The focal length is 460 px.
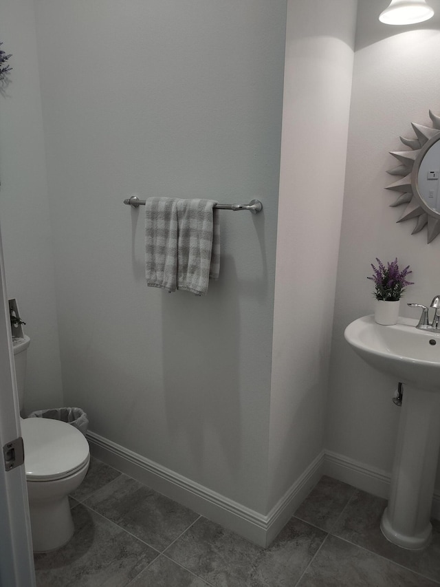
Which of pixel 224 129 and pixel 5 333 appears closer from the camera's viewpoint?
pixel 5 333

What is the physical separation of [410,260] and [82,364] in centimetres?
165

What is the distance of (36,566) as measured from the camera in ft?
5.74

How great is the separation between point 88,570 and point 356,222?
176cm

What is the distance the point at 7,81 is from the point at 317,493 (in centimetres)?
236

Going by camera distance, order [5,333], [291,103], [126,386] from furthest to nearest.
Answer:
[126,386], [291,103], [5,333]

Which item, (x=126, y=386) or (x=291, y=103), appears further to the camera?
(x=126, y=386)

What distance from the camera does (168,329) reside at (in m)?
1.95

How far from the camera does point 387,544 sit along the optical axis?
6.10ft

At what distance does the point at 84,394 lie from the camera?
2414 millimetres

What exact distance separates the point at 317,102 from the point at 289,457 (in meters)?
1.42

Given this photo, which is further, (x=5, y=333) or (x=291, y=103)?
(x=291, y=103)

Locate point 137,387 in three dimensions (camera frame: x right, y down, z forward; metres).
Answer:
(-0.39, 0.44, 2.14)

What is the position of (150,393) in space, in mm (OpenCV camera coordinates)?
(-315, 454, 2092)

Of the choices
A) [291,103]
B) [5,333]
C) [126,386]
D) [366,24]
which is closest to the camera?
[5,333]

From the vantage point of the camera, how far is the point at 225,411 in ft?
6.04

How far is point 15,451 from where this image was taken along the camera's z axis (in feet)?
2.95

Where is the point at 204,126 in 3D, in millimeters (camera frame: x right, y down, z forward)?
(-56, -605, 1664)

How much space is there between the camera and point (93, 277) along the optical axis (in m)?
2.19

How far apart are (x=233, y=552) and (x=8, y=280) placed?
61.8 inches

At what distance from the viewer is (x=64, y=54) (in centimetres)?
203

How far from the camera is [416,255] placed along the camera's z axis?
1.88 meters

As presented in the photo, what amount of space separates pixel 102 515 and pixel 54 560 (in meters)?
0.27
